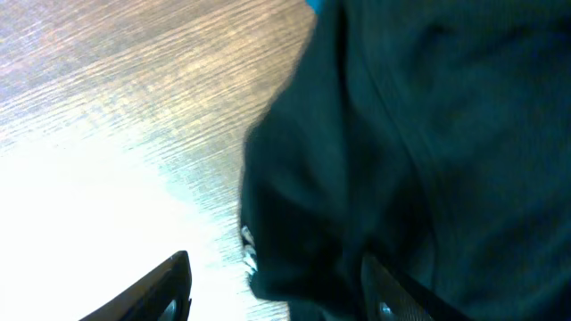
Where along the depth axis is the black fabric shirt at [428, 134], counting from the camera in centimeters? A rough figure will do.
=> 12
